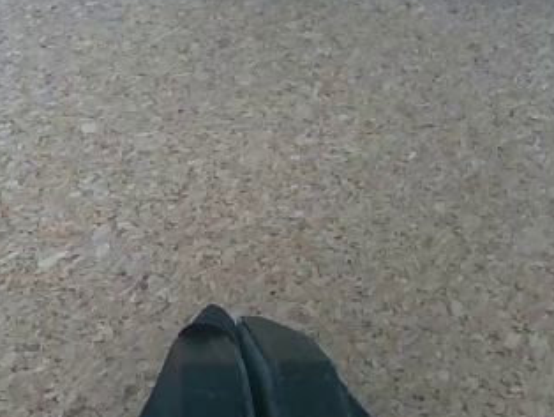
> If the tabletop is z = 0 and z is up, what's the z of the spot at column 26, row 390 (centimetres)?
Approximately 0.0 centimeters.
